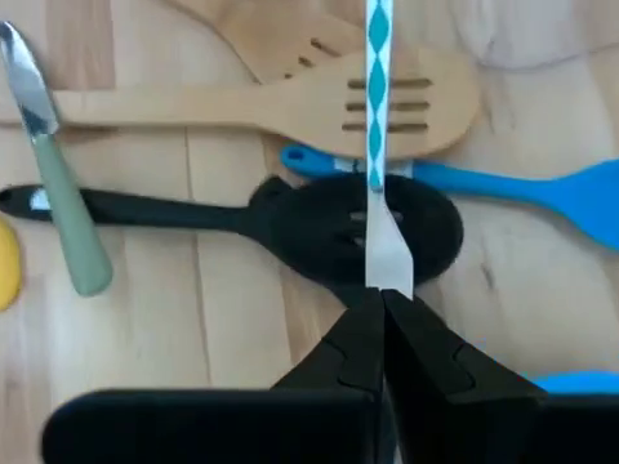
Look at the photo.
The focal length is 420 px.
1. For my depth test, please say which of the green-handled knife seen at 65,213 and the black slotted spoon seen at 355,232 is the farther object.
green-handled knife
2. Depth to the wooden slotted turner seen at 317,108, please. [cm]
21.5
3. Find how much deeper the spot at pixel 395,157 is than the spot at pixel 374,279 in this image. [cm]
3.7
